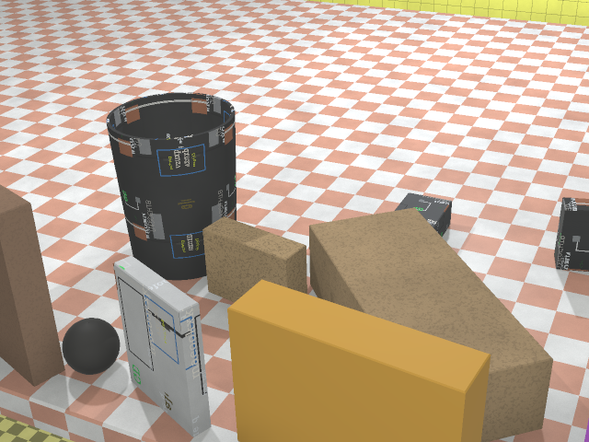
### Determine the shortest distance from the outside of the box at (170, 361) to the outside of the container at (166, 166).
~12 centimetres

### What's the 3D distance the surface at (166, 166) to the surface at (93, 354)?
~17 centimetres

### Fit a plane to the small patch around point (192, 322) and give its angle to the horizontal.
~90 degrees

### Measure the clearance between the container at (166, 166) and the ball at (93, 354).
~11 centimetres

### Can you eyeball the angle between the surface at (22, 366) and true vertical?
~0 degrees

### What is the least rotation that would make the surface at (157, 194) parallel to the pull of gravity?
~3 degrees

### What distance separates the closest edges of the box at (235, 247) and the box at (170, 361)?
~11 centimetres

